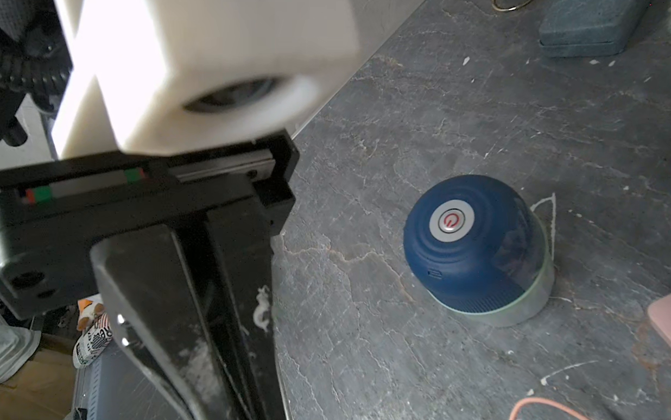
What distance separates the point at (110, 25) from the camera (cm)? 4.3 cm or so.
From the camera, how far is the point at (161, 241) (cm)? It's 9.5 cm away.
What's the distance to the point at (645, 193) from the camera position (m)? It's 0.310 m away.
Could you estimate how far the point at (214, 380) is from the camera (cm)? Depth: 9.0 cm.
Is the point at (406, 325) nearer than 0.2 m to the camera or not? No.
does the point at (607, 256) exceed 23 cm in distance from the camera Yes.
